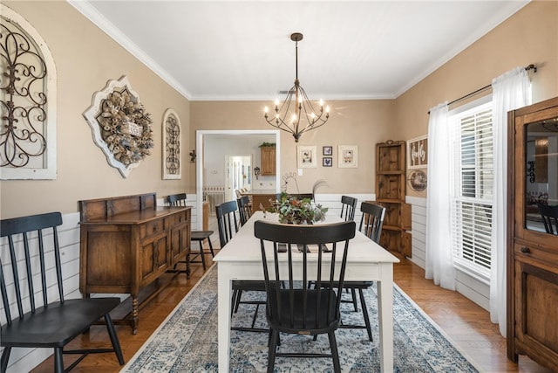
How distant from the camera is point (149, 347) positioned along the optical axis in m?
2.03

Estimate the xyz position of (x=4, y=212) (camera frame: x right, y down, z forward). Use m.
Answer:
(-1.68, 0.16, 1.66)

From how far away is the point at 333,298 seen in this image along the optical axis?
1691 millimetres

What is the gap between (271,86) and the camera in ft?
13.9

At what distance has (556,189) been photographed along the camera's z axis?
1.59 meters

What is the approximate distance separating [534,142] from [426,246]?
6.70 ft

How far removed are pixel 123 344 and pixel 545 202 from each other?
306 cm

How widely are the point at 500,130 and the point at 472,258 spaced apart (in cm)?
139

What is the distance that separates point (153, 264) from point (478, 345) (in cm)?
273

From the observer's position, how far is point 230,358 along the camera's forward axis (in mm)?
1915

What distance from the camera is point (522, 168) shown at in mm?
1744

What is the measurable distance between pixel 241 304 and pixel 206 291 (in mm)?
511

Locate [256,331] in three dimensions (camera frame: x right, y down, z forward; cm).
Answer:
(-16, 103, 193)

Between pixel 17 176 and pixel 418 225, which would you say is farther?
pixel 418 225

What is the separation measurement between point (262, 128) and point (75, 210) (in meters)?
3.16

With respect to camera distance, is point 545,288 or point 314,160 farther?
point 314,160

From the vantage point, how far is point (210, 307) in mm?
2668

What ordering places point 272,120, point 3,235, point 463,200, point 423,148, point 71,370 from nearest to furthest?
point 3,235 → point 71,370 → point 463,200 → point 423,148 → point 272,120

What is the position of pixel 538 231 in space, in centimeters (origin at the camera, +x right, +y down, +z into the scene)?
(157, 27, 164)

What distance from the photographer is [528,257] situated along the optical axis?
66.5 inches

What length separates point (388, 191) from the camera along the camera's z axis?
186 inches

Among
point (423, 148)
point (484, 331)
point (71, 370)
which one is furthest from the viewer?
point (423, 148)

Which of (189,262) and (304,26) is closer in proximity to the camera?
(304,26)
